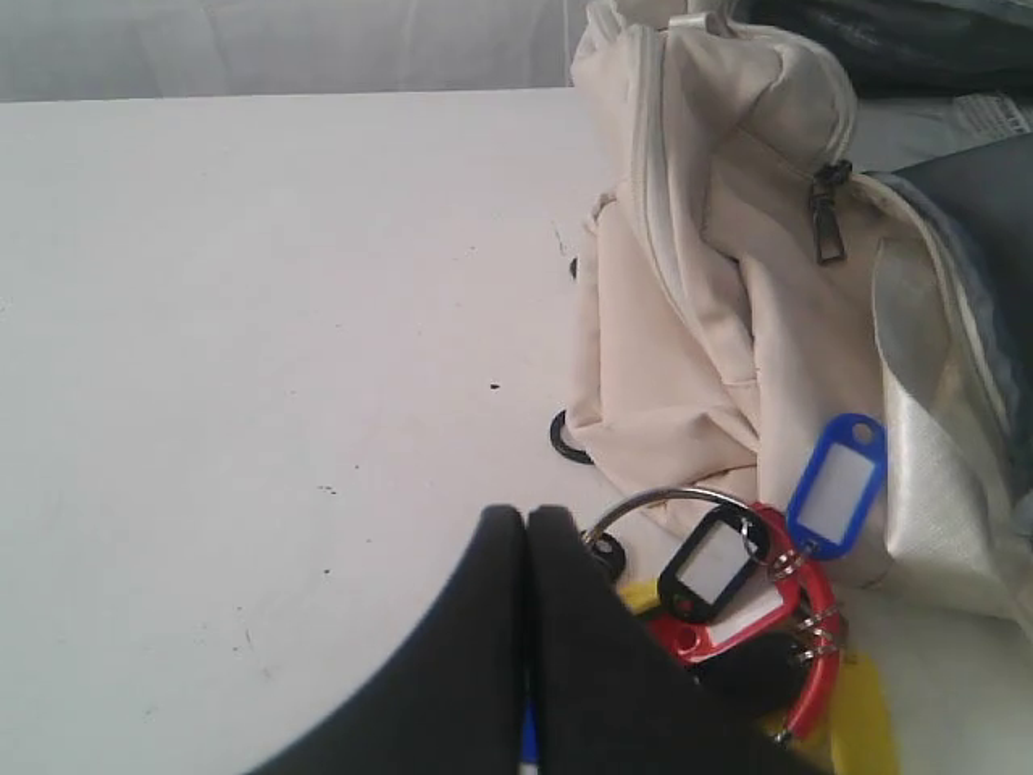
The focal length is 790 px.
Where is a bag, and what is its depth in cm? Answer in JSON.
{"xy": [730, 335], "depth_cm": 26.8}
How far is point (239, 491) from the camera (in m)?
0.316
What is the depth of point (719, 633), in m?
0.236
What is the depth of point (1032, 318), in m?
0.268
